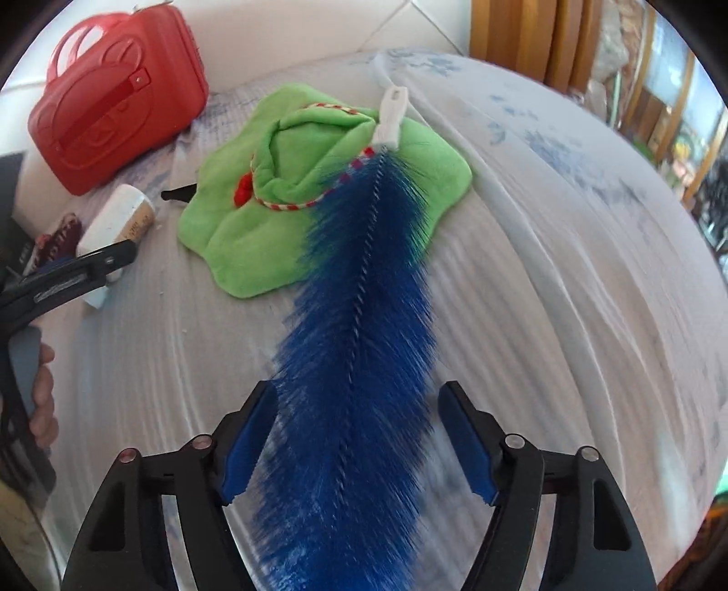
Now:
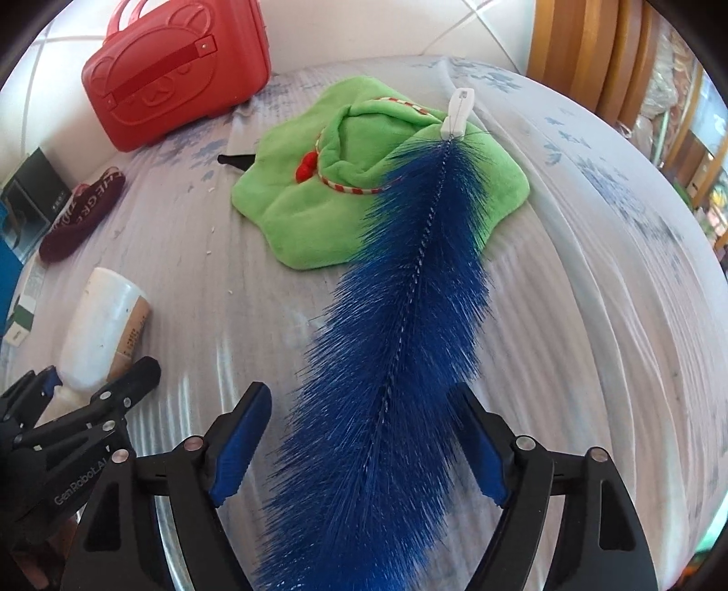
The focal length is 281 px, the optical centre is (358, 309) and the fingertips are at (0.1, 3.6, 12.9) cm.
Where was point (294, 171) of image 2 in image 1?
[233, 196]
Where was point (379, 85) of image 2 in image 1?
[308, 92]
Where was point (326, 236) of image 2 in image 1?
[267, 259]
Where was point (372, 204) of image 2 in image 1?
[310, 219]
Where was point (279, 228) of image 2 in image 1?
[222, 258]
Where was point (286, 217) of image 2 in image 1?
[228, 246]
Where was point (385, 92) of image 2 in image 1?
[313, 98]
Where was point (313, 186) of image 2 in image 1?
[251, 209]
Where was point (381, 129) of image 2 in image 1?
[311, 138]
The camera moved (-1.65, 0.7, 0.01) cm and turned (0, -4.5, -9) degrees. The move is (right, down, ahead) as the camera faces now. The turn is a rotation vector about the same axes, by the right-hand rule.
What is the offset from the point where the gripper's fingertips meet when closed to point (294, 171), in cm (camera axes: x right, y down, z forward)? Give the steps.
Same point in image 1: (233, 196)
Lens distortion: too large to triangulate
Depth: about 18.6 cm
Right of the camera: about -4.7 cm
Down from the camera: about -10.2 cm
Offset = (right, down, depth) - fingertips = (-4.7, -10.2, 18.6) - (0.1, 3.6, 12.9) = (-4.8, -13.8, 5.7) cm
Is that point where the fingertips would close? no
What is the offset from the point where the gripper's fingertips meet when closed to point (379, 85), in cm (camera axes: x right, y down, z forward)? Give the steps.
Same point in image 1: (308, 92)
Lens distortion: too large to triangulate
Depth: about 18.3 cm
Right of the camera: about 1.8 cm
Down from the camera: about -19.1 cm
Offset = (right, down, depth) - fingertips = (1.8, -19.1, 18.3) - (0.1, 3.6, 12.9) = (1.7, -22.7, 5.4) cm
Is that point where the fingertips would close? no
